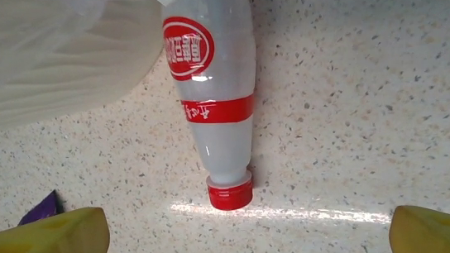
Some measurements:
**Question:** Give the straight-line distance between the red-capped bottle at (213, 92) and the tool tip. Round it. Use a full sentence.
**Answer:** The distance separating the red-capped bottle from the fingertips is 4 in.

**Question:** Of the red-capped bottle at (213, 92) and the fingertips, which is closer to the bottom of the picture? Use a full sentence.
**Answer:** The fingertips are nearer the bottom of the picture than the red-capped bottle at (213, 92).

